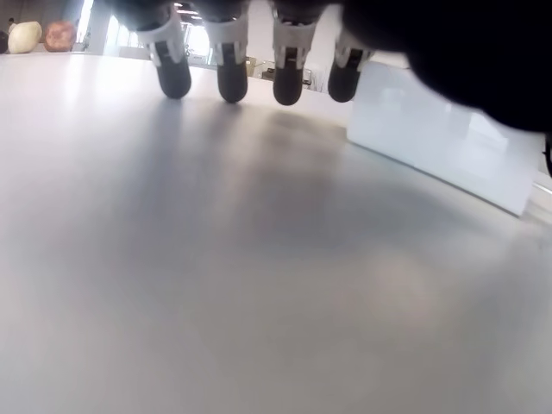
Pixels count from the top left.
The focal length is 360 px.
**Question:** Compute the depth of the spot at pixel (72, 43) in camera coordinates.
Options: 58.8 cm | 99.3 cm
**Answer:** 58.8 cm

